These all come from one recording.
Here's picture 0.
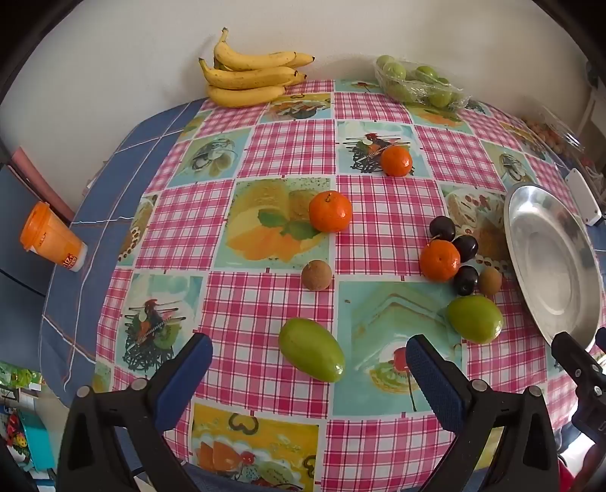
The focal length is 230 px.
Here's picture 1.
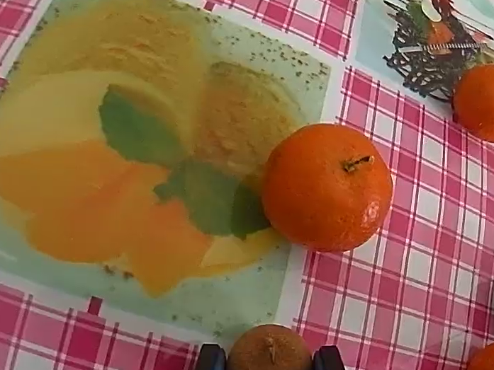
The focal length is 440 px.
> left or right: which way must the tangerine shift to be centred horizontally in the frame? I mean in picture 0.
left
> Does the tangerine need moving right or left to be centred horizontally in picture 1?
left
